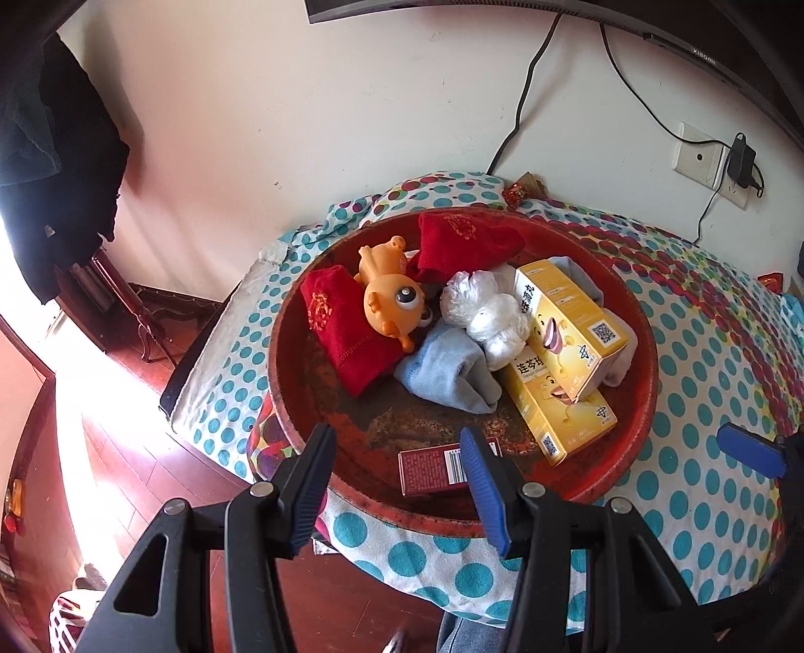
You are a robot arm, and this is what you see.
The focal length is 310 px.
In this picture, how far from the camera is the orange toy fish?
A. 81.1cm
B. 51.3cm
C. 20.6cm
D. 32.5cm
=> C. 20.6cm
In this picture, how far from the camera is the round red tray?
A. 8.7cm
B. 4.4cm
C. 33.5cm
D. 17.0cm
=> D. 17.0cm
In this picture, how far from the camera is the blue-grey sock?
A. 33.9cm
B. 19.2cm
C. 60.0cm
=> B. 19.2cm
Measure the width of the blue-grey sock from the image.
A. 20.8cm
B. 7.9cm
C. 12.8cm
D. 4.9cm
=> D. 4.9cm
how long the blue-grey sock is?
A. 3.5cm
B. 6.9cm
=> B. 6.9cm
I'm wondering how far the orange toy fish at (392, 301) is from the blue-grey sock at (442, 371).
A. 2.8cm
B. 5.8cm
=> B. 5.8cm
